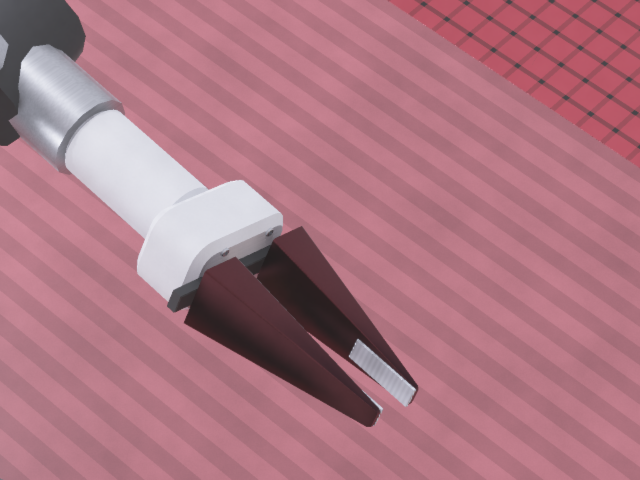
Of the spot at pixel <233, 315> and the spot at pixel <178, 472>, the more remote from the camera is the spot at pixel <178, 472>.
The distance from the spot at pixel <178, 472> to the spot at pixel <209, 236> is 12.6 inches.
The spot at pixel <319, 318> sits 41.9 inches from the camera.
